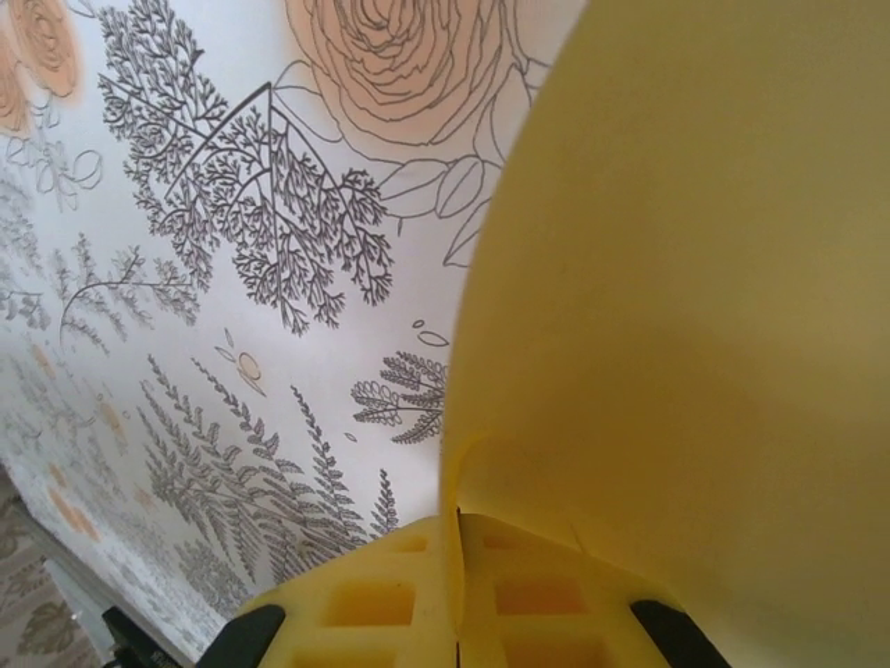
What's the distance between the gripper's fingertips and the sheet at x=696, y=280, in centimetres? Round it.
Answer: 6 cm away.
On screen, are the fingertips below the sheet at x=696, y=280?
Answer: Yes.
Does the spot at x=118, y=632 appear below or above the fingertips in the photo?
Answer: In the photo, the spot at x=118, y=632 is below the fingertips.
